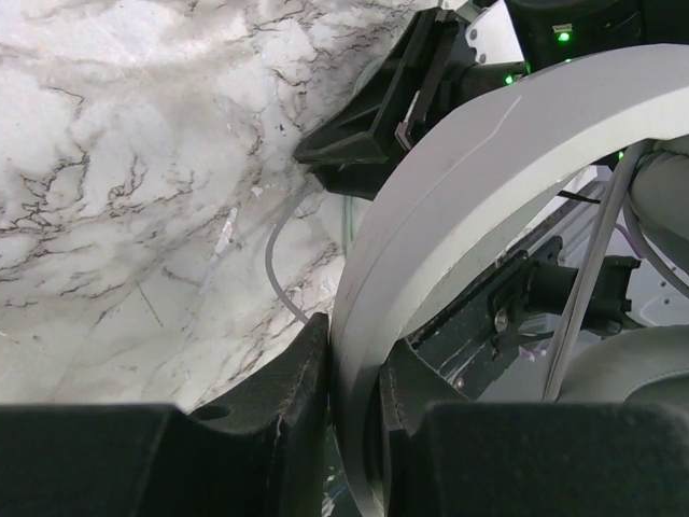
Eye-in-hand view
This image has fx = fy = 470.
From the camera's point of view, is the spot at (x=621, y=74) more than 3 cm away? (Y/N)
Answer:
Y
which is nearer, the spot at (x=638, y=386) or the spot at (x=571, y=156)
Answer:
the spot at (x=571, y=156)
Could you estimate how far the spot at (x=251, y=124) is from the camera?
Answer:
30.4 cm
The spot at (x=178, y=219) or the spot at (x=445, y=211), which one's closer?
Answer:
the spot at (x=445, y=211)
